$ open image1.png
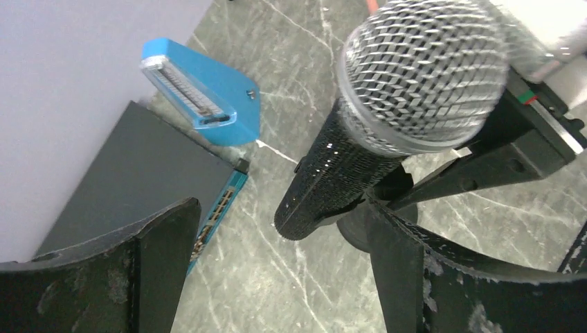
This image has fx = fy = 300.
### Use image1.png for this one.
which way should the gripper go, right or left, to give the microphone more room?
left

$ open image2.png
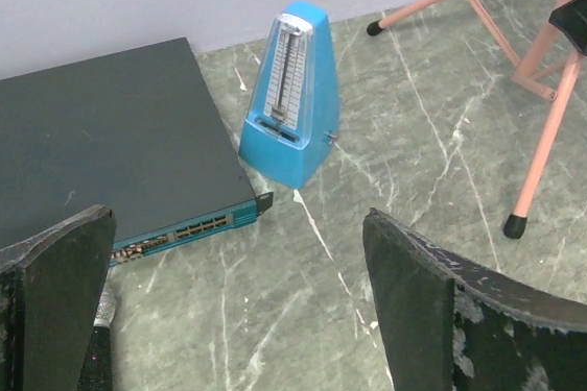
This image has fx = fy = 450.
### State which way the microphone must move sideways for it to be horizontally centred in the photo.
right

